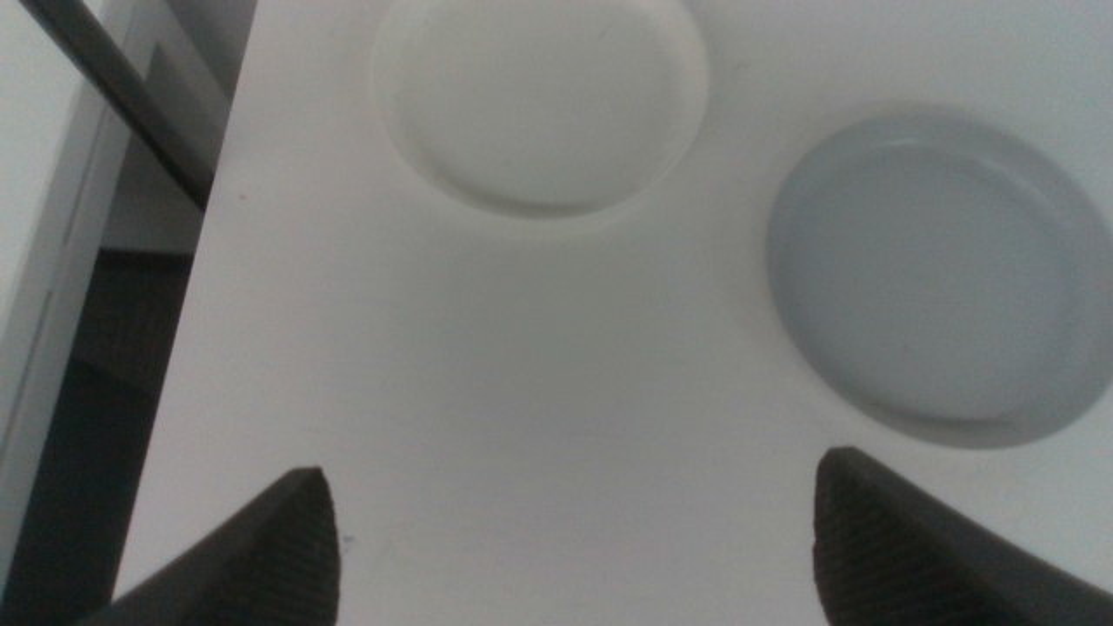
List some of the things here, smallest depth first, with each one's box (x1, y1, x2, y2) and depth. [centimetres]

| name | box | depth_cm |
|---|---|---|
| gray plate | [769, 115, 1113, 447] | 41.8 |
| white plate | [372, 0, 708, 217] | 44.8 |

